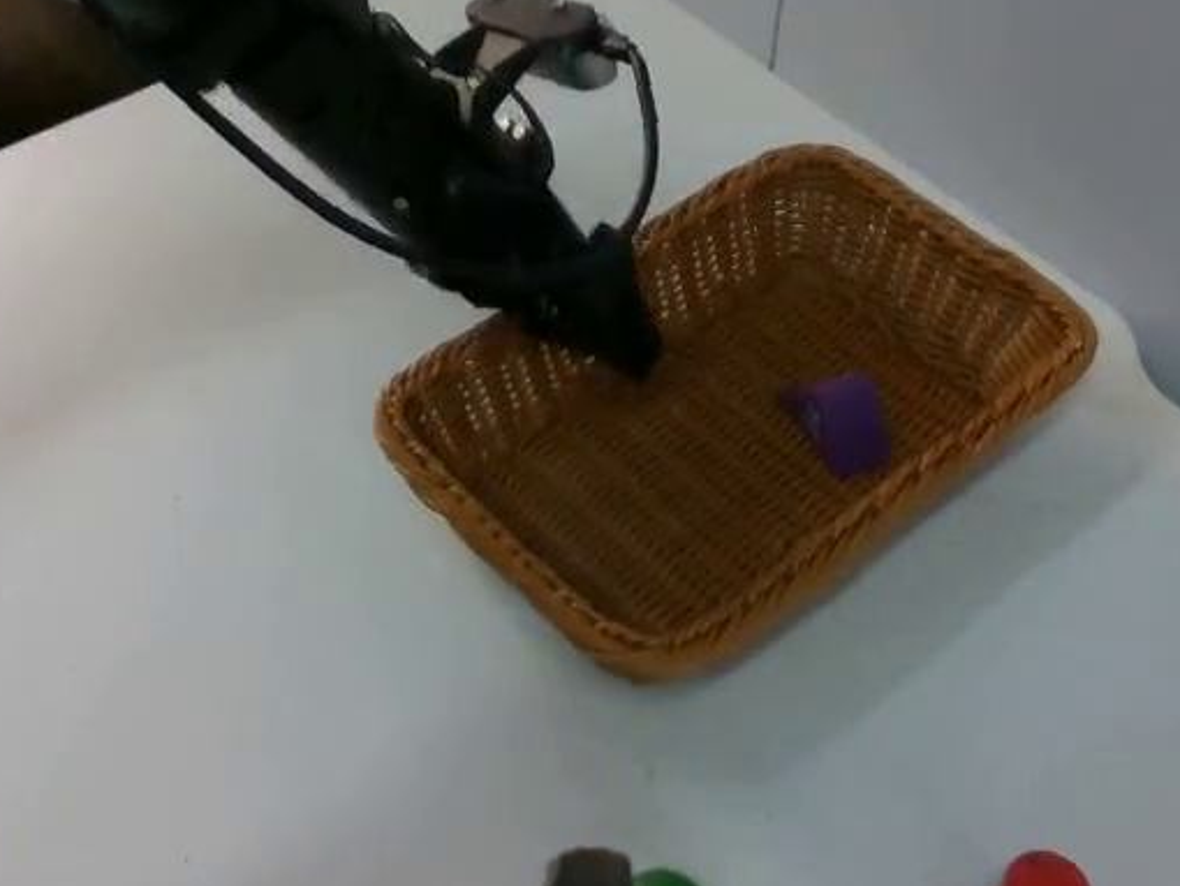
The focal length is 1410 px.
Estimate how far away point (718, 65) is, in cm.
89.3
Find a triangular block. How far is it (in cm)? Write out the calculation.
Position in the image: (843, 422)
Endpoints: (828, 379), (848, 481)
Span in pixels = √((848 − 828)² + (481 − 379)²) = 104 px
Real span ≈ 4.9 cm
Distance from the camera = focal length × real span / span in pixels = 1410 × 4.9 / 104 = 66.4 cm
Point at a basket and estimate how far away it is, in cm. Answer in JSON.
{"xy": [732, 412], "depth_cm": 69.8}
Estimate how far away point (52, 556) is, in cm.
64.5
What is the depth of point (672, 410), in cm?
69.8
